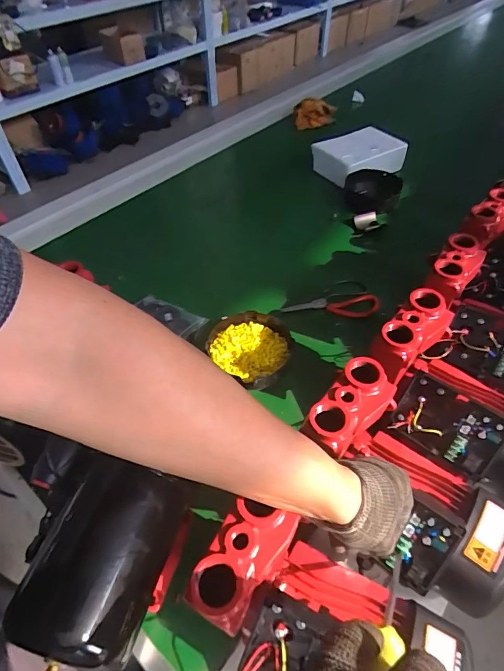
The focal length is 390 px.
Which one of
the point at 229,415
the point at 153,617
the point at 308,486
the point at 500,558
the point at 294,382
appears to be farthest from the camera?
the point at 294,382

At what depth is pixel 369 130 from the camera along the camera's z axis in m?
1.041

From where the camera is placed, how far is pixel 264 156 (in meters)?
1.183

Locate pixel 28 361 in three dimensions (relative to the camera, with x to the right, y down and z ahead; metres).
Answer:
(-0.118, 0.014, 0.207)

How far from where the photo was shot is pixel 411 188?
1044 mm

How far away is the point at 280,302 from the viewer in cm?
78.6

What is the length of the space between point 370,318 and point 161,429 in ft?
1.874

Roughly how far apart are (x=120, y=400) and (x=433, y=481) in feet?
1.222

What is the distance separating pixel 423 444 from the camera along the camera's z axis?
497mm

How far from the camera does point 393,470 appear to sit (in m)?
0.369

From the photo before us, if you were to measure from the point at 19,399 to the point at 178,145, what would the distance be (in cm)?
121.6

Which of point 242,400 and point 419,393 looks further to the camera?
point 419,393

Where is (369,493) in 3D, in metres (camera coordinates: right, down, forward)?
(0.097, 0.131, 0.325)

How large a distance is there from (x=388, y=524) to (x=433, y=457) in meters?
0.187

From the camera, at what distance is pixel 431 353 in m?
0.575

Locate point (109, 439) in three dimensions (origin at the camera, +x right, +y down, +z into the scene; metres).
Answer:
(-0.089, 0.066, 0.246)

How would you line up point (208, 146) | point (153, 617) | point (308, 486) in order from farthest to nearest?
point (208, 146) > point (153, 617) > point (308, 486)

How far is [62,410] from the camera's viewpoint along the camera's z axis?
0.225m

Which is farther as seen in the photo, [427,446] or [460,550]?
[427,446]

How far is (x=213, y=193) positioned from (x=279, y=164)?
0.229 metres

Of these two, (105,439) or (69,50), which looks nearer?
(105,439)

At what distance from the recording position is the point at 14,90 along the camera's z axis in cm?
213.7

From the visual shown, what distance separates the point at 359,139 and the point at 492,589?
3.253 ft
